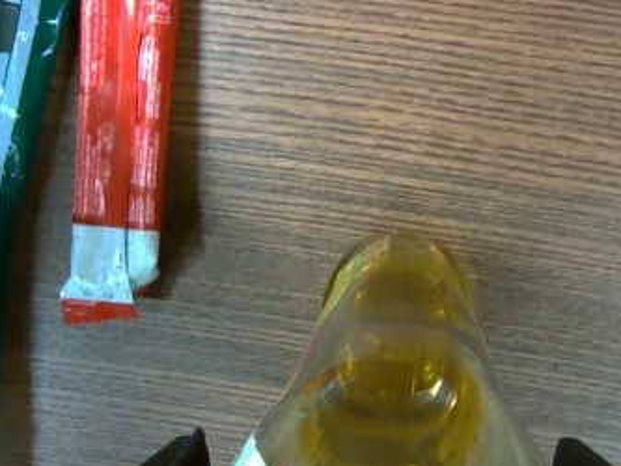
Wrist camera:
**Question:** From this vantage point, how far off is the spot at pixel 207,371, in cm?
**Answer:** about 20.8 centimetres

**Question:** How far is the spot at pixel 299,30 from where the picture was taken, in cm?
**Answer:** about 18.6 centimetres

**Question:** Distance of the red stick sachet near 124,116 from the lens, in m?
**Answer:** about 0.184 metres

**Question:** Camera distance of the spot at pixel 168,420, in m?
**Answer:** about 0.214 metres

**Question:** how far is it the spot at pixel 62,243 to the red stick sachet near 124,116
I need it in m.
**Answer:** about 0.053 metres

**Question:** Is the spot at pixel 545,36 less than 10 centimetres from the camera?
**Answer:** no

